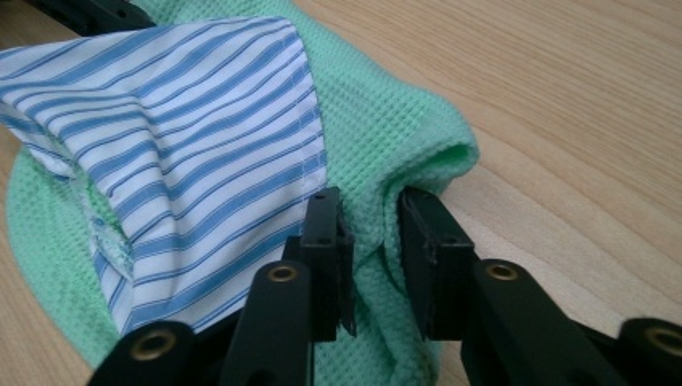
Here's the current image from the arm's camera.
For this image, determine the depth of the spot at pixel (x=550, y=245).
approx. 4.4in

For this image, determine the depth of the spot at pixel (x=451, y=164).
approx. 3.4in

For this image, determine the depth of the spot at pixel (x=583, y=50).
approx. 5.7in

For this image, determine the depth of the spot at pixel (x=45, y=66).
approx. 4.6in

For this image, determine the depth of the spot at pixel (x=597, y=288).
approx. 4.1in

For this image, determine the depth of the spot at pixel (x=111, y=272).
approx. 3.5in

